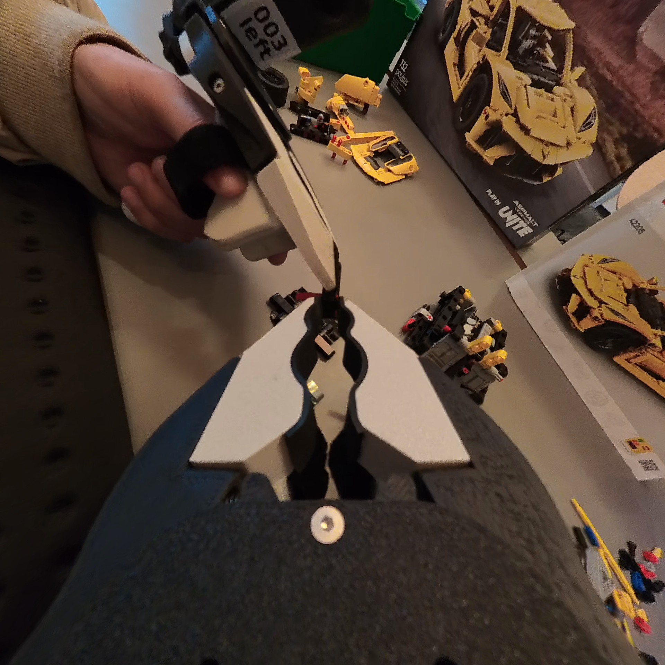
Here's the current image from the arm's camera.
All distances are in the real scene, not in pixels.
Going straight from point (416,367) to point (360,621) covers 6.3 centimetres.
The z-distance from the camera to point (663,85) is 28.7 centimetres.
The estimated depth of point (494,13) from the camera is 36.7 centimetres.
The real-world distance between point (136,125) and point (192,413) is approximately 17.0 centimetres.
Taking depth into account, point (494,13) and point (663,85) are 22.3 centimetres apart.
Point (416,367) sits 9.0 centimetres from the camera.
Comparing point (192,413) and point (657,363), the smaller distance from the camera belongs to point (192,413).
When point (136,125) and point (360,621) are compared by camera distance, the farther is point (136,125).
